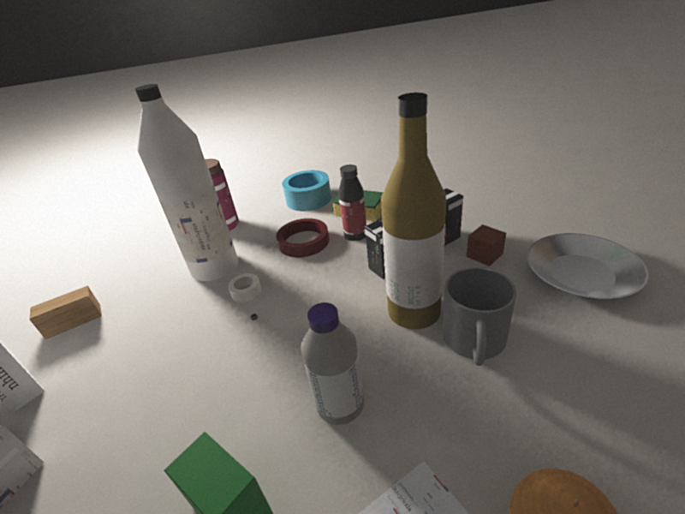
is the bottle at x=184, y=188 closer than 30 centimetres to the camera no
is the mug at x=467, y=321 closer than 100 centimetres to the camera yes
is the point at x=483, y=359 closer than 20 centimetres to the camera no
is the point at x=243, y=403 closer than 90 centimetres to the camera yes
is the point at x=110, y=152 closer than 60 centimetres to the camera no
